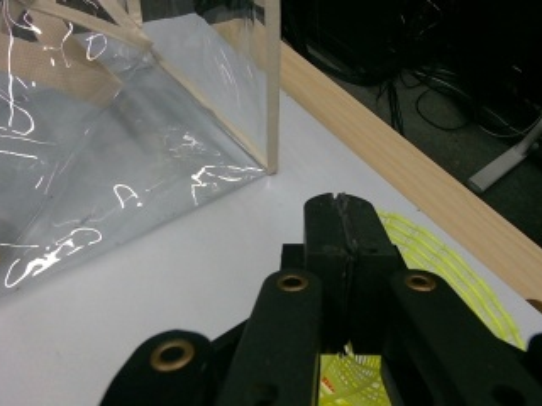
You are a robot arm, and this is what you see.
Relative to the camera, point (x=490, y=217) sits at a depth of thirty-seven centimetres.
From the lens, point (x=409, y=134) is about one hundred forty-four centimetres away.
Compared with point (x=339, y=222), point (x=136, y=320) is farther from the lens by sixteen centimetres.
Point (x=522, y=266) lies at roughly thirty-four centimetres from the camera.
